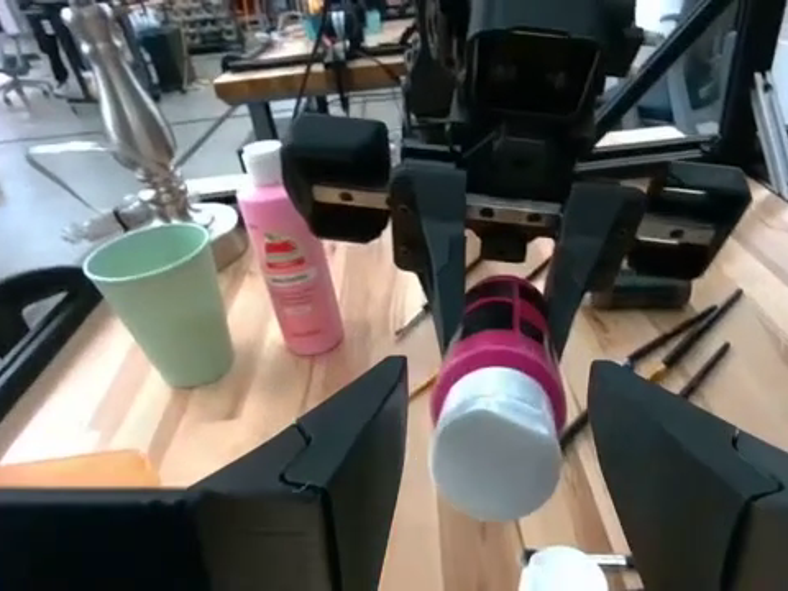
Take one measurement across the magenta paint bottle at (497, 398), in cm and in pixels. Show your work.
Real span ≈ 3.1 cm
Edge pixels: (432, 398), (563, 398)
Apparent span = 563 − 432 = 131 px
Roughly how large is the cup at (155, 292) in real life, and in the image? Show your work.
Real span ≈ 12.2 cm
Edge pixels: (141, 230), (178, 387)
Apparent span = √((178 − 141)² + (387 − 230)²) = 161 px
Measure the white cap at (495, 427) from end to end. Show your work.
Real span ≈ 3.2 cm
Edge pixels: (495, 368), (495, 519)
Apparent span = 519 − 368 = 151 px
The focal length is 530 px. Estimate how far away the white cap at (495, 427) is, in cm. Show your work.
Distance = focal length × real span / apparent span = 530 × 3.2 / 151 = 11.2 cm
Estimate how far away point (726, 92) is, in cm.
62.5
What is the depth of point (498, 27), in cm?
18.2
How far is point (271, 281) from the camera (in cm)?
39.1
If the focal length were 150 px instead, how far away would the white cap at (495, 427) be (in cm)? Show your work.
Distance = focal length × real span / apparent span = 150 × 3.2 / 151 = 3.2 cm
